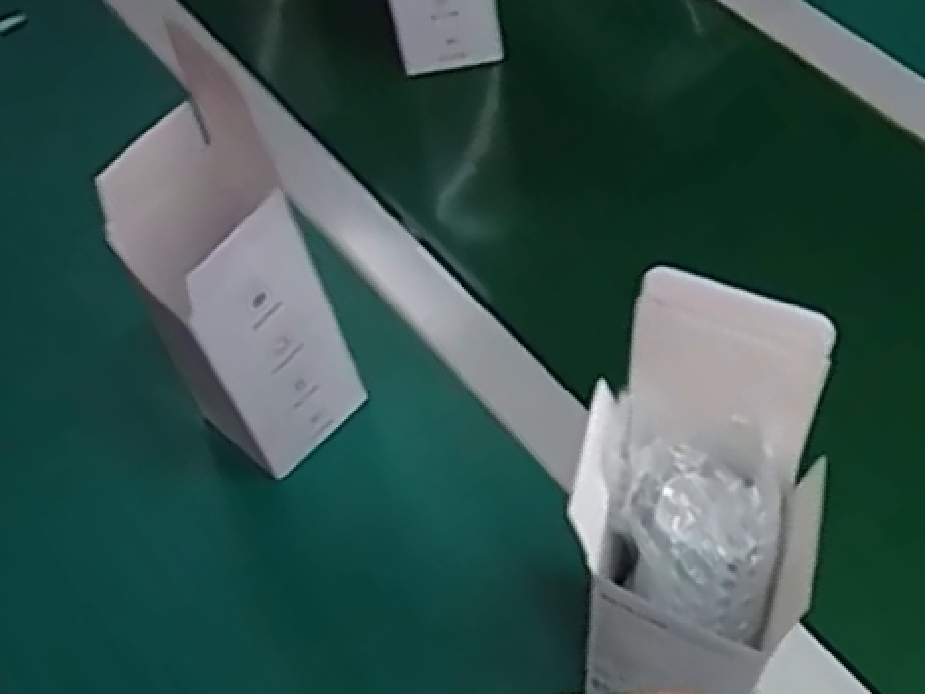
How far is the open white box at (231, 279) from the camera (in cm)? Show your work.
Opposite edges: (167, 27), (341, 427)
Physical span ~ 22.0 cm
Apparent span = sqrt((341 - 167)**2 + (427 - 27)**2) = 436 px
Focal length ~ 1100 px
Depth = focal length * physical span / apparent span = 1100 * 22.0 / 436 = 55.5 cm
